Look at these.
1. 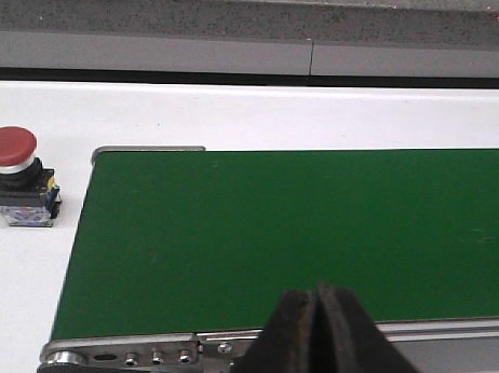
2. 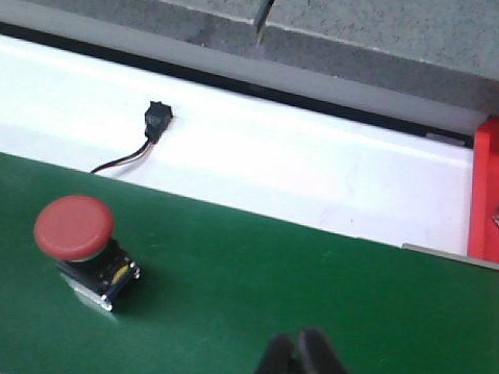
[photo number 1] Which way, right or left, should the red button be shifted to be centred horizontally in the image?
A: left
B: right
B
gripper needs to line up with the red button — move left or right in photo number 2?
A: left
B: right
A
